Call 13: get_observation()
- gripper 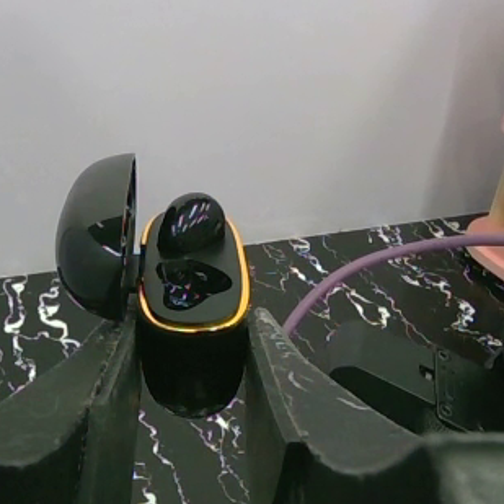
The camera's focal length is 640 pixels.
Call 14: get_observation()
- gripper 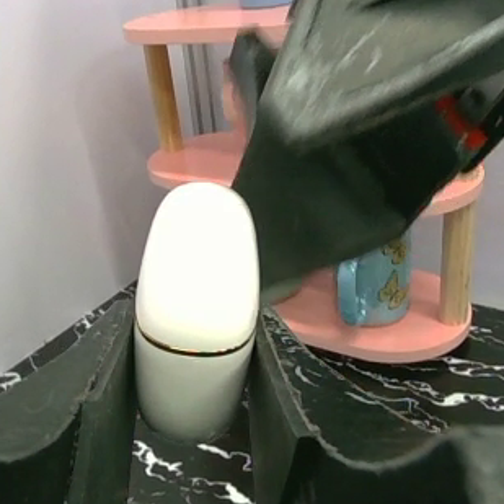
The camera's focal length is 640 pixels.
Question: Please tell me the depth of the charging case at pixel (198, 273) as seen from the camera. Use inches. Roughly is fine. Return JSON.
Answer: {"value_in": 4}

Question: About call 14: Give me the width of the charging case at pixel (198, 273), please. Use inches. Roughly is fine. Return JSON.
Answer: {"value_in": 1}

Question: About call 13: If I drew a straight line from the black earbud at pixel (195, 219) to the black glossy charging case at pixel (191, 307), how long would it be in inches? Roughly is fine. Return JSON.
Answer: {"value_in": 1}

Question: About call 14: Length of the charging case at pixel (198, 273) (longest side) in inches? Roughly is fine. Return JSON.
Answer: {"value_in": 2}

